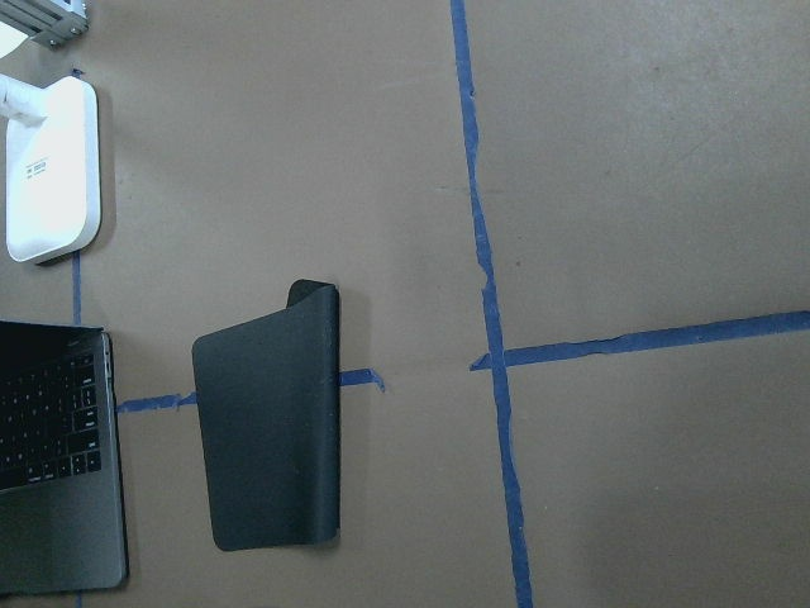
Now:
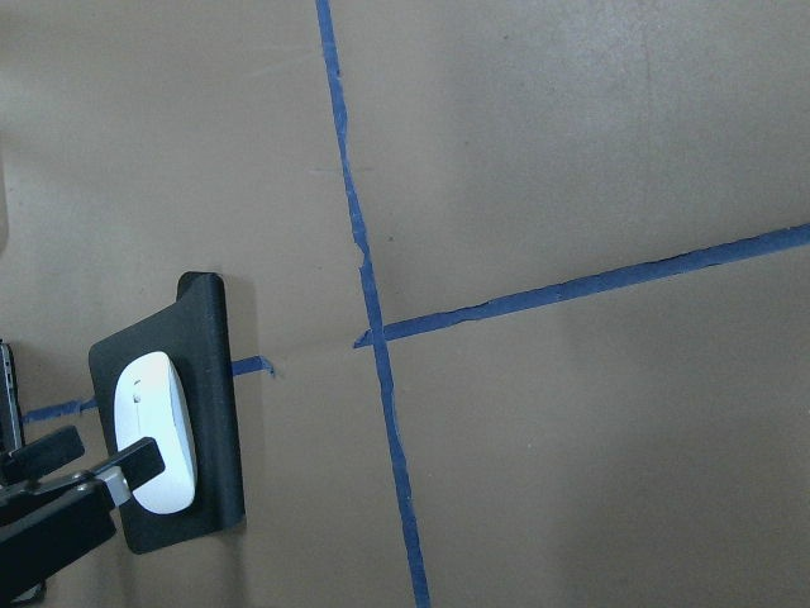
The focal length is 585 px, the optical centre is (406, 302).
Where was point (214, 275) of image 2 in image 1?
[329, 285]
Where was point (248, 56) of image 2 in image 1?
[377, 69]
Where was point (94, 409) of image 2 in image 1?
[193, 405]
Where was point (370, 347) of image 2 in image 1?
[488, 371]
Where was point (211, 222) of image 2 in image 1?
[327, 231]
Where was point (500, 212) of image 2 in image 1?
[639, 245]
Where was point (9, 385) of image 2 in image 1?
[107, 374]
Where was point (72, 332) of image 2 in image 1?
[175, 327]
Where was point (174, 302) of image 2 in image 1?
[284, 307]
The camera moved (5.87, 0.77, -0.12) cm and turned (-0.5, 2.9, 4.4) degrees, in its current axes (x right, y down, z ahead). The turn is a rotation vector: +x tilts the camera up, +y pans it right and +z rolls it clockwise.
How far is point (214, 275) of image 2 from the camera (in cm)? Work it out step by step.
Match in image 1: (329, 285)
Lens distortion: small
Corrected for the turn = (329, 285) rotated by (0.5, -2.9, -4.4) degrees = (297, 287)
Disparity in x = 297 - 214 = 83 px
Pixels from centre = 297 - 406 = -109 px
Depth = (focal length · move right - pixels from centre · move ahead) / disparity = (585 · 5.87 - (-109) · (-0.12)) / 83 = (3433.95 - 13.08) / 83 = 3420.87 / 83 = 41.2 cm
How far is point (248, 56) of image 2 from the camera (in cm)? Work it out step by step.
Match in image 1: (377, 69)
Lens distortion: small
Corrected for the turn = (377, 69) rotated by (0.5, -2.9, -4.4) degrees = (329, 66)
Disparity in x = 329 - 248 = 81 px
Pixels from centre = 329 - 406 = -77 px
Depth = (focal length · move right - pixels from centre · move ahead) / disparity = (585 · 5.87 - (-77) · (-0.12)) / 81 = (3433.95 - 9.24) / 81 = 3424.71 / 81 = 42.3 cm
